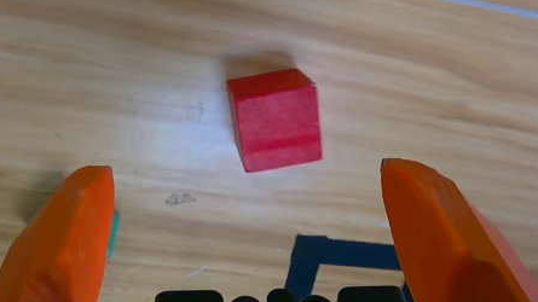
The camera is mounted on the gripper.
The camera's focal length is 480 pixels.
> I'm curious how wide the red cube is.
around 4.2 cm
> Which one's further back, the red cube or the tape square?
the tape square
